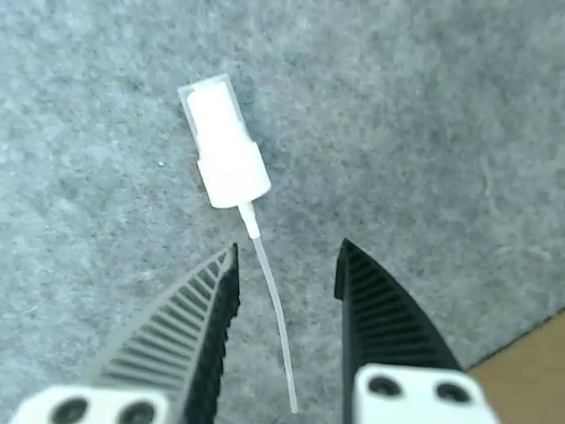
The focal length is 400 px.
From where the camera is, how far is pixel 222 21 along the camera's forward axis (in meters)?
0.14

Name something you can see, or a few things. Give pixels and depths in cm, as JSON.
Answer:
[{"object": "thin dip tube", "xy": [277, 301], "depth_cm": 17.3}, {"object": "grey table", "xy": [423, 107], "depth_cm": 15.2}]

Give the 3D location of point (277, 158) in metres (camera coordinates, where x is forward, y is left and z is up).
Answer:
(0.154, 0.002, 0.021)

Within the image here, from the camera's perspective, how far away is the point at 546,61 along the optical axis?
0.15 metres

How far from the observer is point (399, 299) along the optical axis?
10.2 centimetres

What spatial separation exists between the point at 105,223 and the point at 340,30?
11.4cm

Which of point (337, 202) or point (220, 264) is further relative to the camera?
point (337, 202)

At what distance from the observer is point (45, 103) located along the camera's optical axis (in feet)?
0.47

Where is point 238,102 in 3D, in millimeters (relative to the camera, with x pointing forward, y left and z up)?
(147, 16, 40)

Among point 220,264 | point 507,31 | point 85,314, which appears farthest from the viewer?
point 85,314

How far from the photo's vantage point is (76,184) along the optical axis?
0.15 m

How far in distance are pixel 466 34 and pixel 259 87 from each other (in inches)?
3.05

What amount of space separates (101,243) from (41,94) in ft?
0.19

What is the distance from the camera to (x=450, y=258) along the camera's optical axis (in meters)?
0.17

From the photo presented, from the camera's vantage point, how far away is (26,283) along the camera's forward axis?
163 mm

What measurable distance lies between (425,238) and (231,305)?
9.1cm

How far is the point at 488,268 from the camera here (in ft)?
0.57

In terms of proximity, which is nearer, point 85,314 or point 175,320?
point 175,320
